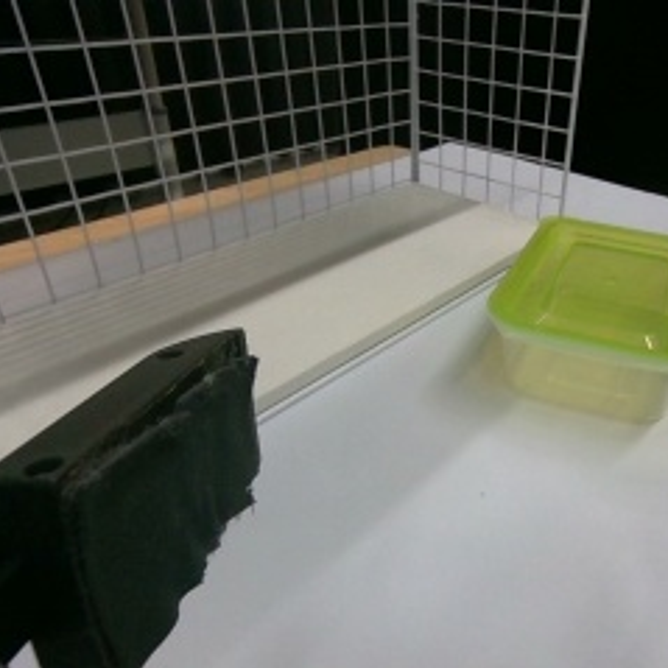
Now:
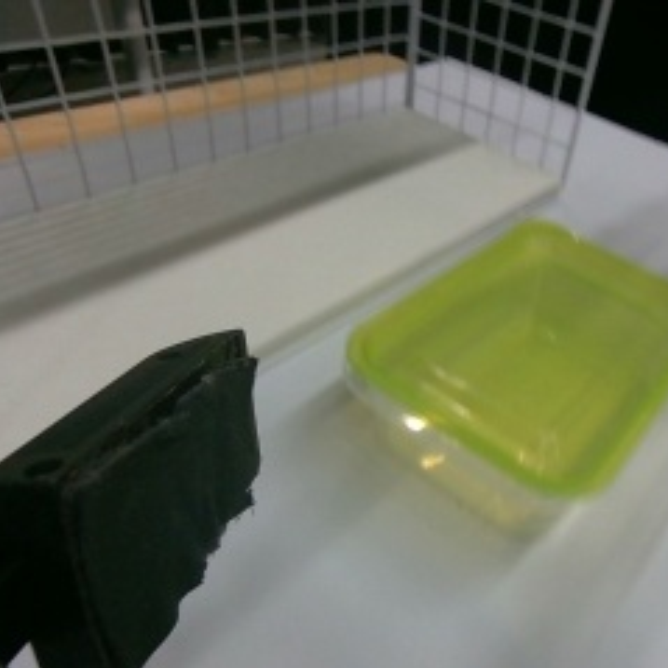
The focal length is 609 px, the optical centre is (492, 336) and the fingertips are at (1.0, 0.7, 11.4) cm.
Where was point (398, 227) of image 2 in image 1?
[413, 274]
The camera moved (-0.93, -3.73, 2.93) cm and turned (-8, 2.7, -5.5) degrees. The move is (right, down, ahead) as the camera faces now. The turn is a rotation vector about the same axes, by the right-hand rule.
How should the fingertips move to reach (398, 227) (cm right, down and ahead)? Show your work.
Same point in image 1: (413, 274)
Lens distortion: small
With the camera's turn undone = (413, 274) rotated by (8, -2.7, 5.5) degrees = (392, 177)
Disparity in y = 177 - 227 = -50 px
Pixels from centre = 177 - 336 = -159 px
Depth = (focal length * move down - pixels from centre * move ahead) / disparity = (609 * (-3.73) - (-159) * 2.93) / (-50) = (-2271.57 - (-465.87)) / (-50) = -1805.7 / (-50) = 36.1 cm
Right of the camera = (x - centre x) * depth / focal length = (398 - 492) * 36.1 / 609 = -5.6 cm
Down from the camera = (y - centre y) * depth / focal length = (227 - 336) * 36.1 / 609 = -6.5 cm
Offset = (right, down, depth) - fingertips = (-5.6, -6.5, 36.1) - (1.0, 0.7, 11.4) = (-6.6, -7.2, 24.7) cm
Is that point where the fingertips would close? no
